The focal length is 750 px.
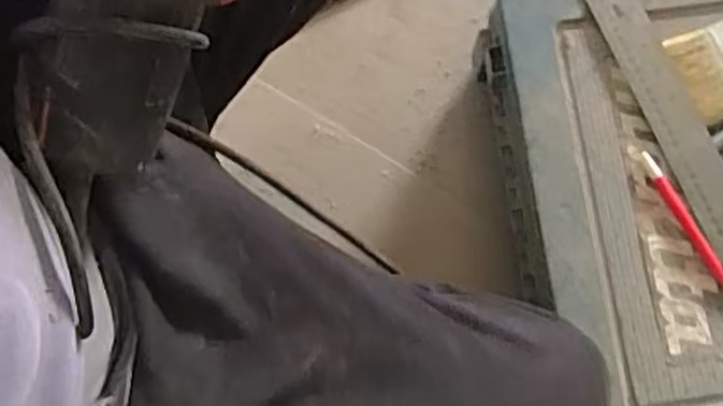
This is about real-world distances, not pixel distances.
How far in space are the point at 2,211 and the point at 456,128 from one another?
0.479 m

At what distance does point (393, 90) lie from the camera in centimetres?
74.8

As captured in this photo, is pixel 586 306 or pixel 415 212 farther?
pixel 415 212

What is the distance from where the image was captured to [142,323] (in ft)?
1.325

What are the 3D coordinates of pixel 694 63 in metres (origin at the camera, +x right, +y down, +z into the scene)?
(0.278, -0.116, 0.604)

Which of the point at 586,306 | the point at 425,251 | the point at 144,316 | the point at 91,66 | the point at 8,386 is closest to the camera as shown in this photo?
the point at 8,386

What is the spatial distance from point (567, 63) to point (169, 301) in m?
0.392

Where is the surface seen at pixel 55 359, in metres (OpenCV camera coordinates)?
(-0.128, 0.066, 0.328)

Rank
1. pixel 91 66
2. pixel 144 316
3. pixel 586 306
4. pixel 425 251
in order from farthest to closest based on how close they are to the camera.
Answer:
pixel 425 251 → pixel 586 306 → pixel 144 316 → pixel 91 66

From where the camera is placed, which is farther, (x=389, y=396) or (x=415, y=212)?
(x=415, y=212)

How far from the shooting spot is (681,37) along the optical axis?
61.2 centimetres

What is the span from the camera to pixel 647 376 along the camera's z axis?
0.559 meters

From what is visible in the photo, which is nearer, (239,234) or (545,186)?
(239,234)

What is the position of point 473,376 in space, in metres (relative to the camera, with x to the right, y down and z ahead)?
(0.069, 0.107, 0.454)

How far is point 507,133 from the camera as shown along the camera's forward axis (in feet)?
2.092

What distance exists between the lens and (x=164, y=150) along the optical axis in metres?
0.436

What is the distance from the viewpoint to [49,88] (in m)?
0.348

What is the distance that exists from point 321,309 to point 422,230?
29.6 centimetres

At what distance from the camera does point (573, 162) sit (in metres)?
0.593

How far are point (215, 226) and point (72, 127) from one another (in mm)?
101

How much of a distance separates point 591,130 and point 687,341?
0.187 m

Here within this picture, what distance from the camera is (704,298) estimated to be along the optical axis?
0.573 m

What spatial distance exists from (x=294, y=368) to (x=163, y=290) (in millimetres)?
83
